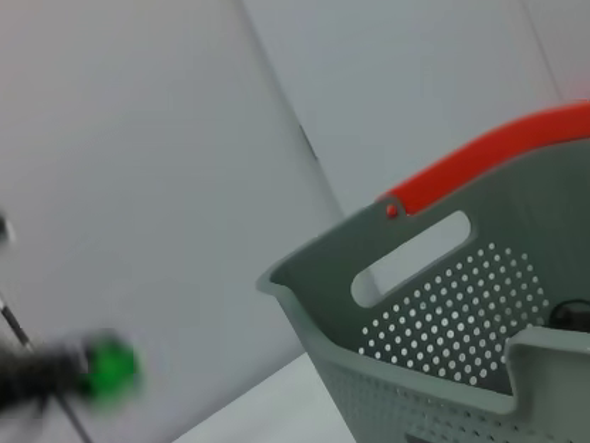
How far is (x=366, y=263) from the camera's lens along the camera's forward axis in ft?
2.001

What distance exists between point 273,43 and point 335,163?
14.7cm

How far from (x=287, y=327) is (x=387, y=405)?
53.8 centimetres

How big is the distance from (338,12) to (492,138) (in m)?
0.252

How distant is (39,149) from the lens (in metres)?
0.883

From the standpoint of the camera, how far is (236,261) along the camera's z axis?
966 millimetres

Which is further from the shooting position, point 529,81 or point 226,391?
point 226,391

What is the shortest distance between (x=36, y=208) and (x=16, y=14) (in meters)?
0.189

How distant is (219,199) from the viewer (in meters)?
0.956

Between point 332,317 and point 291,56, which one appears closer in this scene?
point 332,317

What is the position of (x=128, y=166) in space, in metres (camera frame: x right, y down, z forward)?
(-0.175, -0.057, 0.917)

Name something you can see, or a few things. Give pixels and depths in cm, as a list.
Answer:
- red rail (570,132): 60.1 cm
- pale grey wall (75,90): 89.4 cm

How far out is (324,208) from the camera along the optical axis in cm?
100.4

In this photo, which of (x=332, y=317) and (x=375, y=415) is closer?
(x=375, y=415)

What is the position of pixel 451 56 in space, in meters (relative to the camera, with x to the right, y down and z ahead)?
(0.130, -0.137, 0.717)

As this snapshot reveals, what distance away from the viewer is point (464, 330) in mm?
638

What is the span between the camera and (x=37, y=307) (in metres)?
0.889

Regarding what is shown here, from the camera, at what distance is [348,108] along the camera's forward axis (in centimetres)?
88.5
